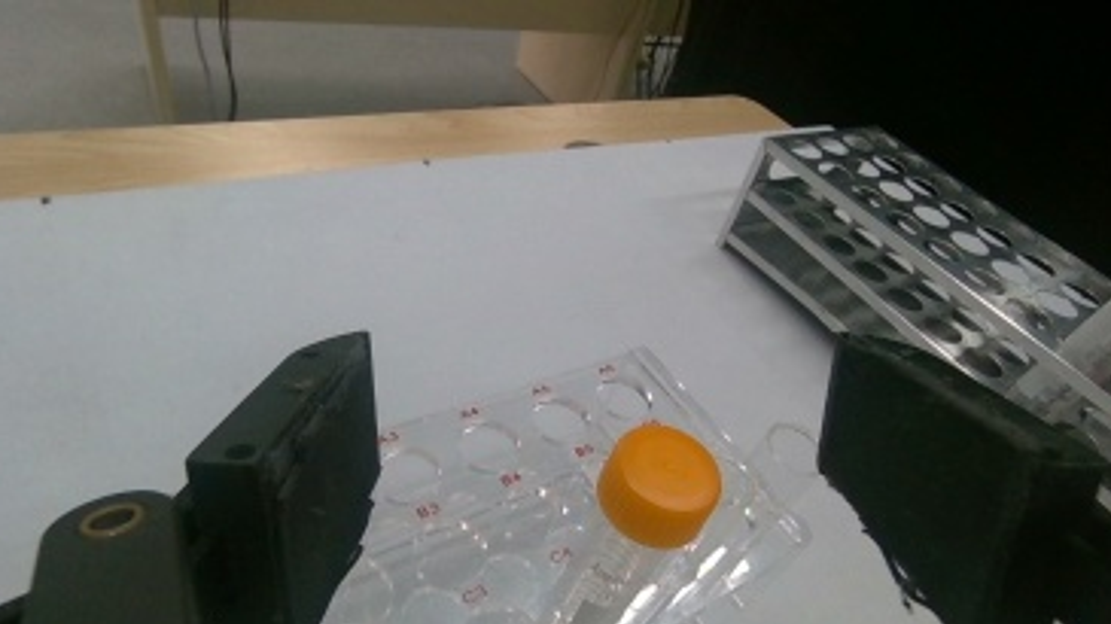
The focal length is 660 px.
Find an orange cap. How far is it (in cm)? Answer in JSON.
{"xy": [658, 479], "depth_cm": 11.7}
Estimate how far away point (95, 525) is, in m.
0.064
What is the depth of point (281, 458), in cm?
6.8
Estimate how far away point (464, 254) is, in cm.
35.4
